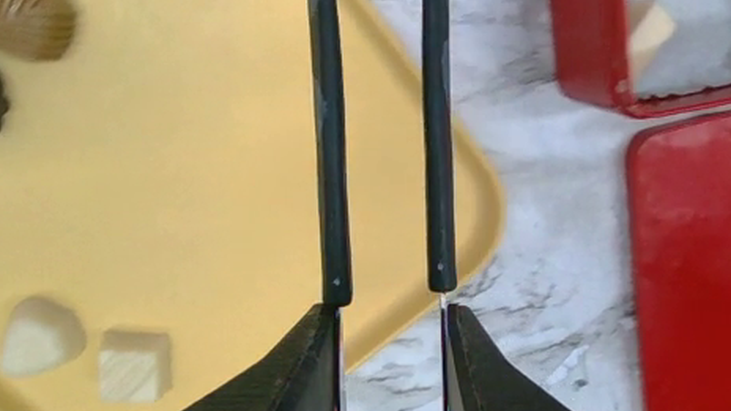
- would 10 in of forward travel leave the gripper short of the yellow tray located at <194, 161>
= no
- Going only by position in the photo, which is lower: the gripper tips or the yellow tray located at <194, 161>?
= the gripper tips
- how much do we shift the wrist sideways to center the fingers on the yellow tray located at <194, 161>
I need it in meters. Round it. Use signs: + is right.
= -0.08
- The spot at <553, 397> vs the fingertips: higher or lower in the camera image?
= lower
